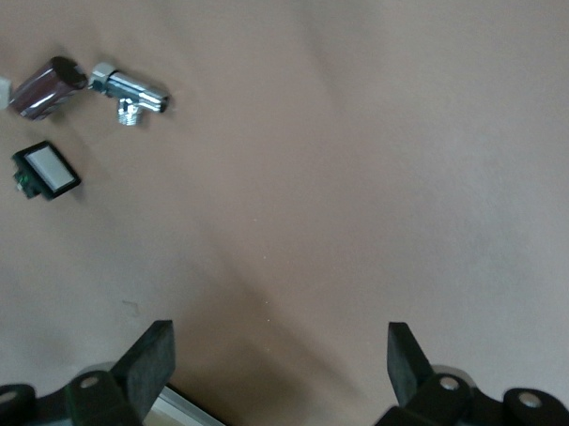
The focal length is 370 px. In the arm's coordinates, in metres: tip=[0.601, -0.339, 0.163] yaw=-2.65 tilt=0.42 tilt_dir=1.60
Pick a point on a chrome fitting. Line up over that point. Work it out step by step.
Chrome fitting: pixel (130, 92)
Where the gripper would land: (328, 190)
Gap right in the picture: about -0.156 m
Gap up in the picture: about 0.084 m
Picture right, in the arm's axes = (cos(yaw), sin(yaw)) = (cos(-2.65), sin(-2.65)) = (-0.882, -0.472)
Picture up, in the arm's axes = (-sin(yaw), cos(yaw)) = (0.472, -0.882)
Move = gap right * picture right + gap up * picture up = -0.156 * (-0.882, -0.472) + 0.084 * (0.472, -0.882) = (0.177, 0.000) m
Target = tip + move = (0.601, -0.339) + (0.177, 0.000) = (0.778, -0.339) m
Distance to move = sqrt(0.177^2 + 0.000^2) = 0.177 m
Lined up already (within 0.02 m)? 0.177 >= 0.02, so no
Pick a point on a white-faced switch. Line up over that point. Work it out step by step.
White-faced switch: pixel (46, 171)
Where the gripper would land: (328, 190)
Gap right in the picture: about -0.261 m
Gap up in the picture: about 0.012 m
Picture right, in the arm's axes = (cos(yaw), sin(yaw)) = (cos(-2.65), sin(-2.65)) = (-0.882, -0.472)
Picture up, in the arm's axes = (-sin(yaw), cos(yaw)) = (0.472, -0.882)
Move = gap right * picture right + gap up * picture up = -0.261 * (-0.882, -0.472) + 0.012 * (0.472, -0.882) = (0.236, 0.113) m
Target = tip + move = (0.601, -0.339) + (0.236, 0.113) = (0.837, -0.226) m
Distance to move = sqrt(0.236^2 + 0.113^2) = 0.262 m
Lined up already (within 0.02 m)? 0.262 >= 0.02, so no
